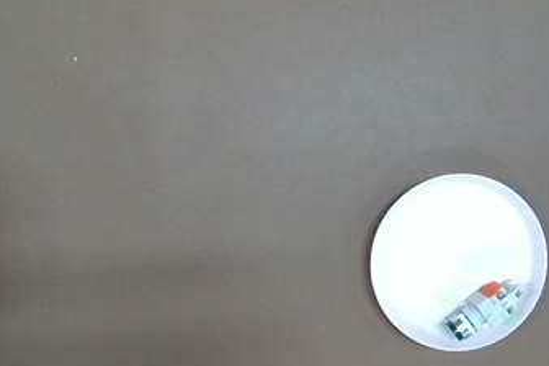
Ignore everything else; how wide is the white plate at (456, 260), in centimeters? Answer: ~18.4 cm.
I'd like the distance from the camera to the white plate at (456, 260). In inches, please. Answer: ~26.0 in.
